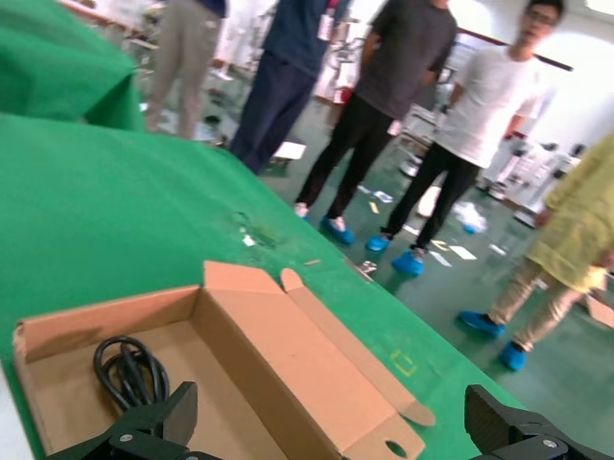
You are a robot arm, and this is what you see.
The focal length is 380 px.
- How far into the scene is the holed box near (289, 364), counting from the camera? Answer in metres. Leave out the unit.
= 0.409
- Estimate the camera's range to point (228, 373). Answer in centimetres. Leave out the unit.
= 41.6
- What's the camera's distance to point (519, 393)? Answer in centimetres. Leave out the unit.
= 194.6
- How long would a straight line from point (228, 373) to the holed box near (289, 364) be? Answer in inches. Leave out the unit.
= 2.7
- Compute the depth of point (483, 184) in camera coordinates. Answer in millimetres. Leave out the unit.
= 6176
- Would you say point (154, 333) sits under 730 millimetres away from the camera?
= Yes
